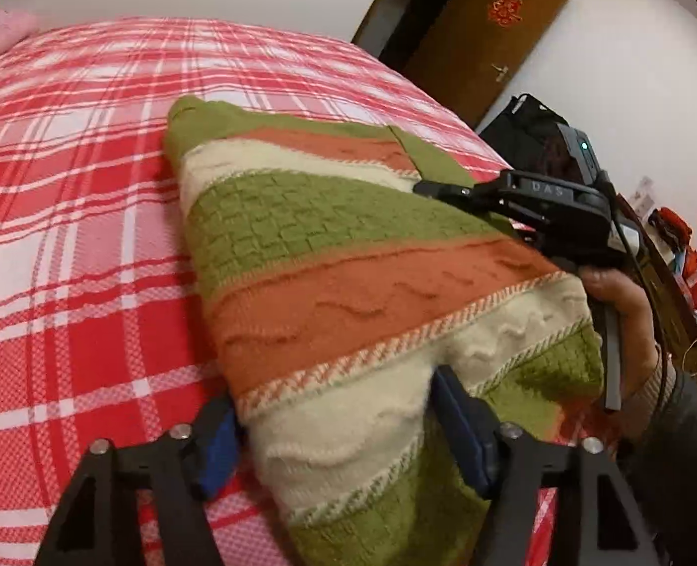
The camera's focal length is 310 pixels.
Find the real distance, not the image one, between the striped sweater at (x=354, y=271) and the spot at pixel (x=473, y=476). Answer in inches. Leave out the unit.
=> 3.0
If I'm looking through this camera, how far away is the striped sweater at (x=354, y=271) (inches)? Leave out the unit.
=> 4.1
Compute the norm of the vector from the spot at pixel (x=420, y=174) to the spot at pixel (x=238, y=447). Answer in inches. Leave out the unit.
=> 9.0
Which sits closer to the camera, the spot at pixel (x=208, y=235) or the spot at pixel (x=420, y=174), in this frame?
=> spot at pixel (x=208, y=235)
closer to camera: the spot at pixel (x=473, y=476) or the spot at pixel (x=425, y=448)?
=> spot at pixel (x=473, y=476)
i need the depth for the spot at pixel (x=561, y=398)
Answer in inches. Leave out the unit.
=> 4.8
What distance separates the spot at pixel (x=238, y=447) from the camera (inches)? Leave out the unit.
=> 3.4
From where this photo was taken, how far away is the spot at pixel (x=166, y=242) (inches)? Leave out the unit.
=> 5.4
